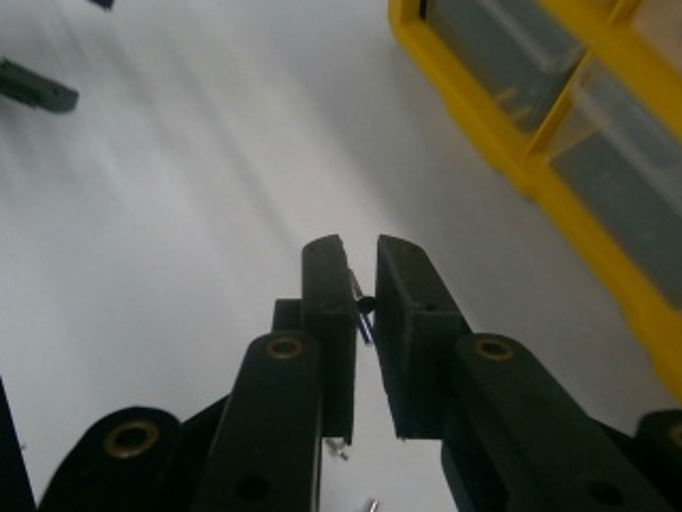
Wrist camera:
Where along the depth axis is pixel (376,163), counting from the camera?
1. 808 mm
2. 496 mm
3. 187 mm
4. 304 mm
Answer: 4. 304 mm
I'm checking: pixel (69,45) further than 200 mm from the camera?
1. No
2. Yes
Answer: 2. Yes
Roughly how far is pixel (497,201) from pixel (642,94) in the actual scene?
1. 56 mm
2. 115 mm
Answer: 2. 115 mm
